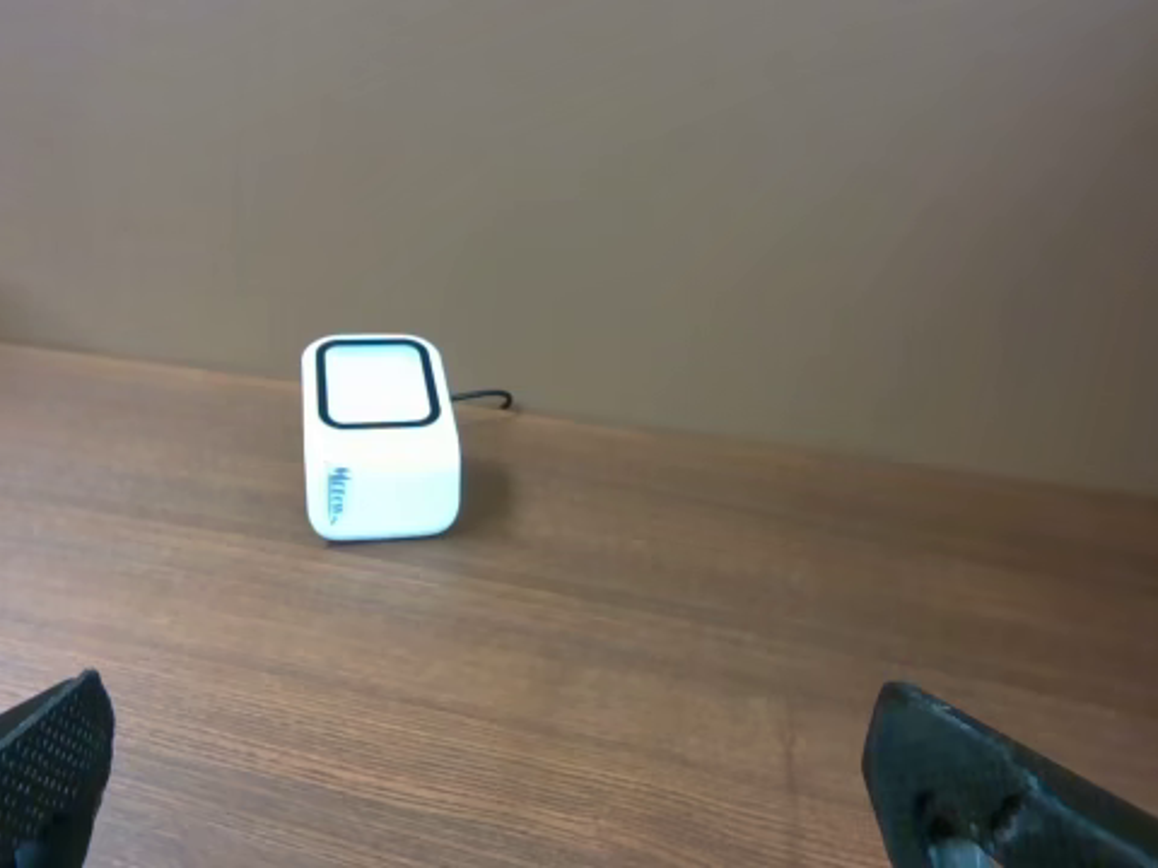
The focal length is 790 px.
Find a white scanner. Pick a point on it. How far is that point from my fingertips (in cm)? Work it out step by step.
Where the fingertips would meet: at (487, 718), depth ≈ 9.5 cm
White scanner: at (382, 435), depth ≈ 44.9 cm
Forward = object depth - fingertip depth = 44.9 - 9.5 = 35.4 cm
Right of the fingertips ≈ -6.1 cm
Down from the fingertips ≈ -3.3 cm
Total distance = √(forward² + right² + down²) = √(35.4² + (-6.1)² + (-3.3)²) = 36.1 cm
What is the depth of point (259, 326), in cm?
66.6
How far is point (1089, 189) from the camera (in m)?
0.500
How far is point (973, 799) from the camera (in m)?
0.075
